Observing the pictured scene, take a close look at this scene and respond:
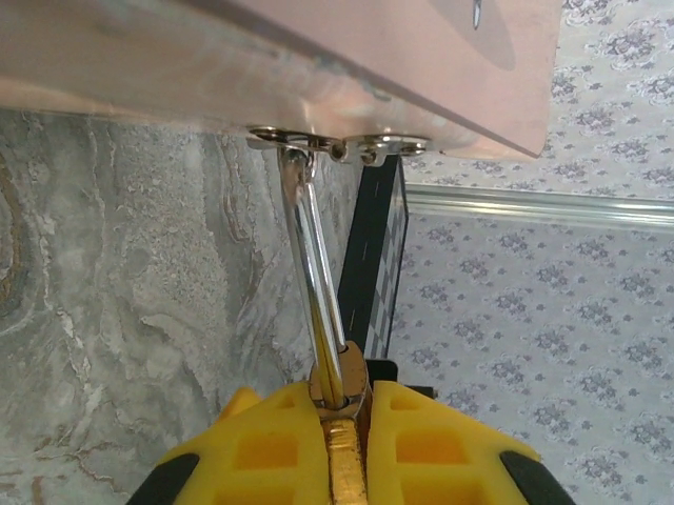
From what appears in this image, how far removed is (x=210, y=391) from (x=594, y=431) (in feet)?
1.963

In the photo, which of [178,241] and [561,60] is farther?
[561,60]

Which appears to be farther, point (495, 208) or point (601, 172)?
point (495, 208)

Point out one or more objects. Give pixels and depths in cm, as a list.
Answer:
- tiny brass padlock [343,442]: 7.0 cm

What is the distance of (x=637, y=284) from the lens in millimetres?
667

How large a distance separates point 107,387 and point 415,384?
58.0 centimetres

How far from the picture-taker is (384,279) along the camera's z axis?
506 mm

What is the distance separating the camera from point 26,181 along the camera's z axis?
0.115 meters

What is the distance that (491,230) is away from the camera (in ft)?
2.501

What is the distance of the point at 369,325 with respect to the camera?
0.434 metres

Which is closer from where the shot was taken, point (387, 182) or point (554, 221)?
point (387, 182)

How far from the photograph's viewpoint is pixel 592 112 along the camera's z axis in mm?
564

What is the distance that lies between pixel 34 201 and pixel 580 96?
62.1 centimetres

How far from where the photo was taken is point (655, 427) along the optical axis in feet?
1.886

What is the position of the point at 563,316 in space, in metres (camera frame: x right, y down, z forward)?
(0.362, 0.103, 0.670)

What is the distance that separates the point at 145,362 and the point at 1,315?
0.218ft

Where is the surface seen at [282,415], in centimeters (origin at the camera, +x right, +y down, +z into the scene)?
(-1.1, 3.0, 7.6)

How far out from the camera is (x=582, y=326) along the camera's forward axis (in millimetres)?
656
